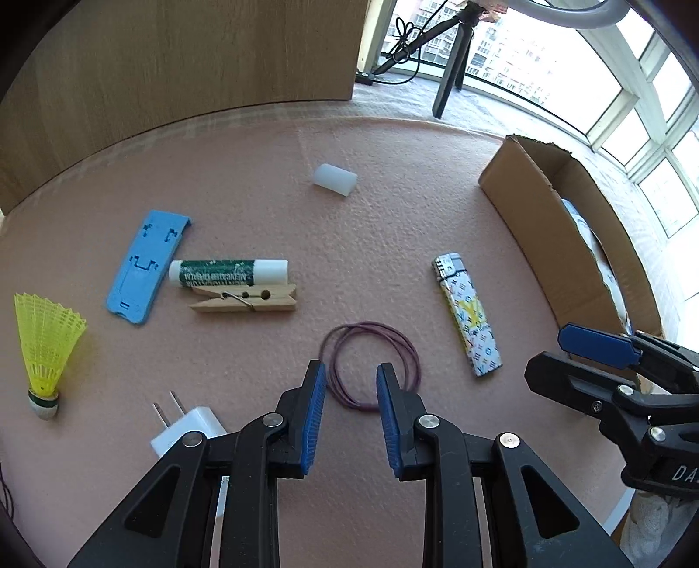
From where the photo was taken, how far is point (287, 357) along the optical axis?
13.7cm

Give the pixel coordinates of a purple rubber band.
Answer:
(371,365)

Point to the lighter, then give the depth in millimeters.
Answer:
[468, 315], 157 millimeters

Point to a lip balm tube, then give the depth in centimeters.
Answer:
(227,272), 13.4 centimeters

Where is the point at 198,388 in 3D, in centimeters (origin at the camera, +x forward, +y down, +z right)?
(12.1, 4.8, -8.1)

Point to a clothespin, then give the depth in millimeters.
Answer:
(245, 302), 133 millimeters

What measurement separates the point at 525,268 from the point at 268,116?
28.5 centimetres

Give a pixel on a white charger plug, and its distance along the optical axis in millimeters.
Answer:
[196, 420], 96 millimeters

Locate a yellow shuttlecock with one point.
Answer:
(44,341)

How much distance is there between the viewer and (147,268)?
13.3cm

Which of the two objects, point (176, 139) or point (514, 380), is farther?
point (176, 139)

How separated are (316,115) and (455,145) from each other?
6.09 inches

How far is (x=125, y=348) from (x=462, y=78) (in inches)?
22.46

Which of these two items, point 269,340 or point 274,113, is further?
point 274,113

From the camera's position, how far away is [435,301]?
0.548 ft

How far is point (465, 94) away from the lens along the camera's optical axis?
0.356 metres

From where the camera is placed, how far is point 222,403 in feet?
0.398

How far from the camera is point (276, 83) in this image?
211 mm

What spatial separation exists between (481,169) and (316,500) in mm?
319

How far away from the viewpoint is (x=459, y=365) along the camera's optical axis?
0.153 metres

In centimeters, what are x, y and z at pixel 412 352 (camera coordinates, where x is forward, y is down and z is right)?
(15.1, 3.1, 3.5)

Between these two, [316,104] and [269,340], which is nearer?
[269,340]

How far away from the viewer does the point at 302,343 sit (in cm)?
14.2
